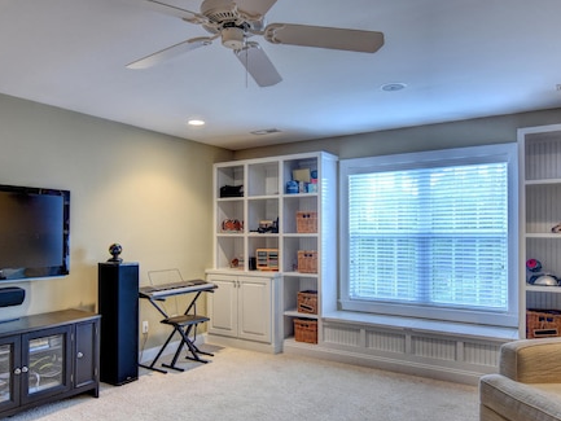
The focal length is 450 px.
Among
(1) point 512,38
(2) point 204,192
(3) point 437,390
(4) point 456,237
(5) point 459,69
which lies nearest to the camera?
(1) point 512,38

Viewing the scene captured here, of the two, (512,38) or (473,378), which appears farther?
(473,378)

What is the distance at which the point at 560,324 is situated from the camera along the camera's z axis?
3.65m

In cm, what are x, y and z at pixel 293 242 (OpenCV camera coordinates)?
(15, 38, 521)

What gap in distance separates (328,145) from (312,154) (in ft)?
1.43

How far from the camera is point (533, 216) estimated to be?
4.00m

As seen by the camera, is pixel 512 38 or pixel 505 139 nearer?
pixel 512 38

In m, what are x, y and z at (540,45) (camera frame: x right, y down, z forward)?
(1.50, -0.94, 2.61)

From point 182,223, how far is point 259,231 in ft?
2.96

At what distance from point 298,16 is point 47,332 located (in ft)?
9.13

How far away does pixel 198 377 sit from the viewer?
400 cm

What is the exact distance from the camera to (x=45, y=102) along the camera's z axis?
3741mm

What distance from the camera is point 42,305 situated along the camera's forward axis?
12.1 feet

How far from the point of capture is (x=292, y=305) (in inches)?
203

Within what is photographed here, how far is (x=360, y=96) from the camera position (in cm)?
358

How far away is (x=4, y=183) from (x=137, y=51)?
1.72 metres

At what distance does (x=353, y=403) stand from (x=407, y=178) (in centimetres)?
237

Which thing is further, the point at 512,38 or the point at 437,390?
the point at 437,390

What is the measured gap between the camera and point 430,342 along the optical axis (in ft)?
13.5

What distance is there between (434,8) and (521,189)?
2.14 m

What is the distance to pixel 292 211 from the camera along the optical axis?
17.3 ft

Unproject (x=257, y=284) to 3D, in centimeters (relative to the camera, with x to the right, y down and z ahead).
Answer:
(-26, 82, 492)

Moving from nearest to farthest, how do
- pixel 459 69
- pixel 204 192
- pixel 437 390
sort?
pixel 459 69, pixel 437 390, pixel 204 192
